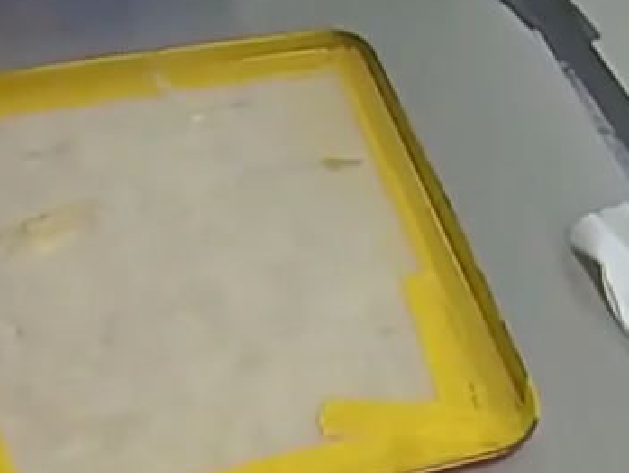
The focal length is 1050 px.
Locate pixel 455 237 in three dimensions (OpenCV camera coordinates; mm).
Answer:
(60, 1, 452)

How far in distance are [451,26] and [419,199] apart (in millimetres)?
208

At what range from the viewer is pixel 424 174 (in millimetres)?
476

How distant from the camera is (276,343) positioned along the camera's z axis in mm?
418

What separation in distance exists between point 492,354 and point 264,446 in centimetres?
10.0

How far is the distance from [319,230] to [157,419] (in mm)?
116

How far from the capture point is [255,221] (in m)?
0.460

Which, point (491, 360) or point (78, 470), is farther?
point (491, 360)

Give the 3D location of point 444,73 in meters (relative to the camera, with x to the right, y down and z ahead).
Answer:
(0.080, -0.100, 0.648)

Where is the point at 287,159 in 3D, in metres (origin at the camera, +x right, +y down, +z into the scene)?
(-0.012, -0.035, 0.489)

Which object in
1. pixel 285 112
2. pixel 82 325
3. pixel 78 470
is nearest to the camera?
pixel 78 470

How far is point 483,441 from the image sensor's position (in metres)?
0.388

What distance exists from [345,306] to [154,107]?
0.149m

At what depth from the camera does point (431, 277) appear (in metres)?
0.449

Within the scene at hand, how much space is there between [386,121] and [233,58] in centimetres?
8.7

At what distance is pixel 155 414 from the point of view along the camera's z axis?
394 millimetres

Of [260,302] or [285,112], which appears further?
[285,112]

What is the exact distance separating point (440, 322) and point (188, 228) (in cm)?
11.7

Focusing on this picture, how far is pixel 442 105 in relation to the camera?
24.98 inches

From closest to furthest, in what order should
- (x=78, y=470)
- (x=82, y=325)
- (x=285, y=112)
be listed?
(x=78, y=470)
(x=82, y=325)
(x=285, y=112)

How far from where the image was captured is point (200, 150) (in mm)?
502

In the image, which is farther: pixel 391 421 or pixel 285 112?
pixel 285 112

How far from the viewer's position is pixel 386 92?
506 mm
